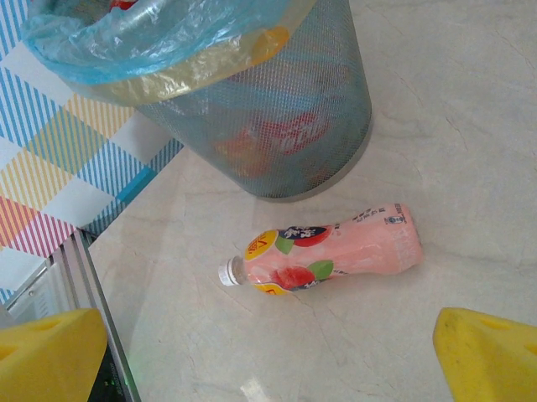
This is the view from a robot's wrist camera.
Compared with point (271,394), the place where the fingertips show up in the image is higher.
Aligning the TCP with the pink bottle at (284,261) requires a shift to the right.
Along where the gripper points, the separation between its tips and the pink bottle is 193 mm.
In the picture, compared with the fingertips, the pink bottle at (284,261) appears higher.
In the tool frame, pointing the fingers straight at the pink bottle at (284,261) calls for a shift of 16 mm to the right and 120 mm down.
